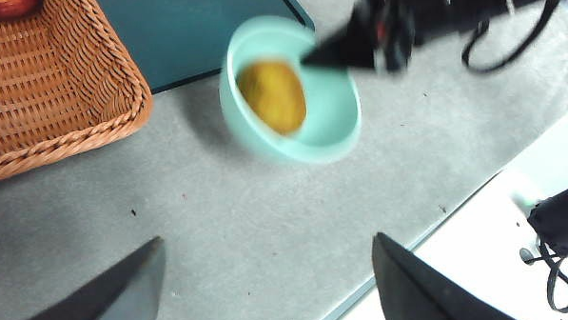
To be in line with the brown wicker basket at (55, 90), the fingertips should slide 18.3 centimetres left.
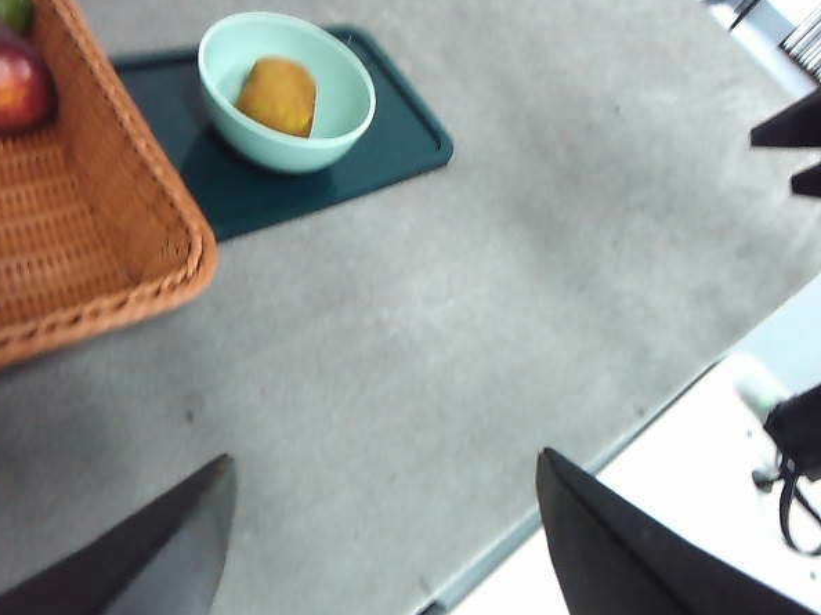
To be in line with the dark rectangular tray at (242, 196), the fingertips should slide 10.2 centimetres left.
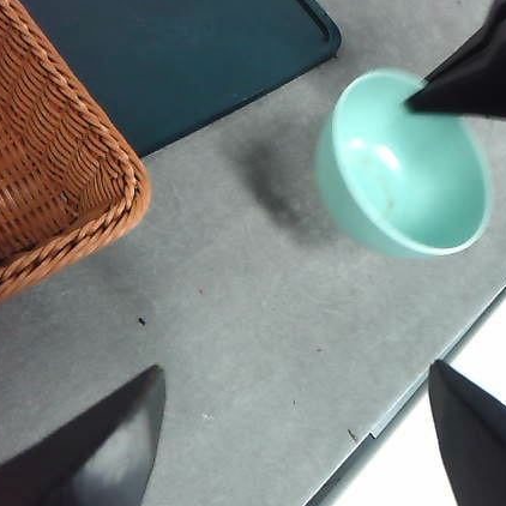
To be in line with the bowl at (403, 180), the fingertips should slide 7.7 centimetres right.
